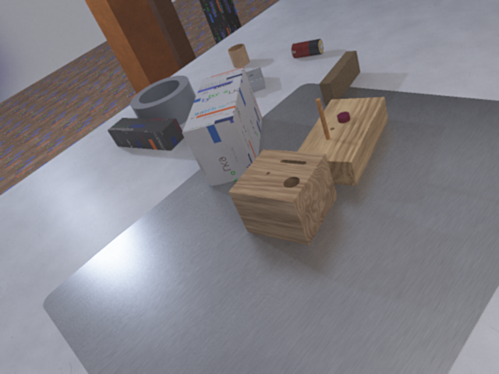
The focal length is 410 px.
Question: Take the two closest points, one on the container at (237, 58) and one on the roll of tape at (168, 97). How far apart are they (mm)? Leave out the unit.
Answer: 116

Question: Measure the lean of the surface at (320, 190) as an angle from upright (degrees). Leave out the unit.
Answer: 0

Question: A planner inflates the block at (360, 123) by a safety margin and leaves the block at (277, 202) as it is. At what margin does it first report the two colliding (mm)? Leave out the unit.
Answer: 16

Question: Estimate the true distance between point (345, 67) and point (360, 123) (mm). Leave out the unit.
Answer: 153

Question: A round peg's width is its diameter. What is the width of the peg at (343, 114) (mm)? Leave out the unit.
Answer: 14

